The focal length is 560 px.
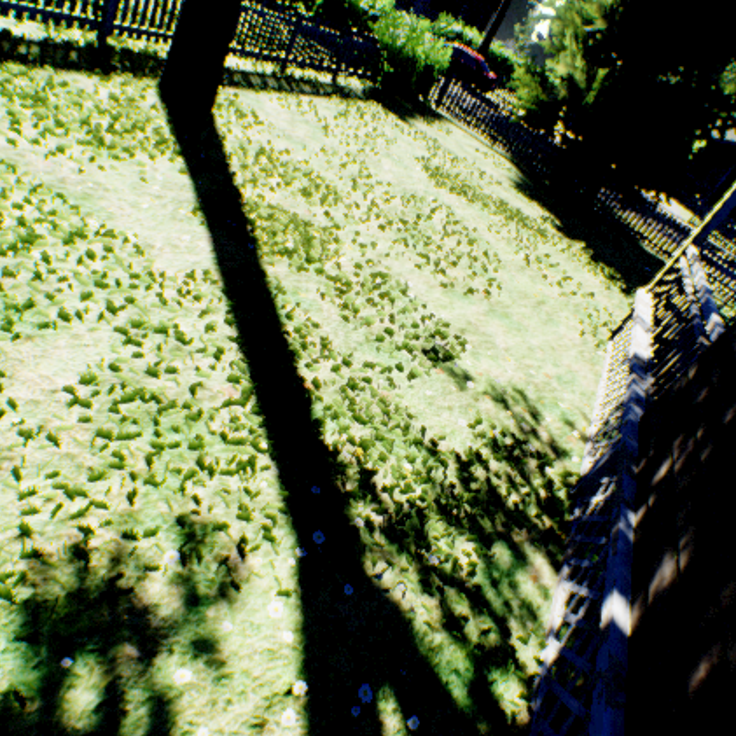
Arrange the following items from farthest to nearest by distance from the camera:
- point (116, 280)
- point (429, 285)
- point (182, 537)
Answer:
point (429, 285) → point (116, 280) → point (182, 537)

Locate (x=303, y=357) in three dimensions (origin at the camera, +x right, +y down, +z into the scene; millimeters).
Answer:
(-589, -104, 5331)

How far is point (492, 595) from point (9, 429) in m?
3.41

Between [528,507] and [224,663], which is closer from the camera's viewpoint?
[224,663]

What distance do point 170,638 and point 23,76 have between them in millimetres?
7222

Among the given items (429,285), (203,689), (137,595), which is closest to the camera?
(203,689)

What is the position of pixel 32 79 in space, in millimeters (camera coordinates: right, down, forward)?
(-4065, -3532, 7181)

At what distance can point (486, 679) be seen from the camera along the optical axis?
3.61 m

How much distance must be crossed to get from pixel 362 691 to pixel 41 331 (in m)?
3.30

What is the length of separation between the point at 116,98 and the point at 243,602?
7.21m

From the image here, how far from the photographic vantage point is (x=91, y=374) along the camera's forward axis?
403 centimetres

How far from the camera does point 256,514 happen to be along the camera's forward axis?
12.6ft

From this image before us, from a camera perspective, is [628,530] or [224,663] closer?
[224,663]

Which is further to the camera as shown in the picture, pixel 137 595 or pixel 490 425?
pixel 490 425

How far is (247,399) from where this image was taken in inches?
178

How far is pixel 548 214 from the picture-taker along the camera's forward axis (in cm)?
1554

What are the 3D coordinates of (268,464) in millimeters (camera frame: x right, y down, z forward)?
(-704, 691, 4125)

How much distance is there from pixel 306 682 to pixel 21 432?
87.9 inches

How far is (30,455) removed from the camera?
138 inches

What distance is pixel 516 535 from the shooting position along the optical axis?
15.7ft

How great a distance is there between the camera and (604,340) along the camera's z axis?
9.49 metres

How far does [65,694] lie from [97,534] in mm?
802

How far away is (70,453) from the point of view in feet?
11.8
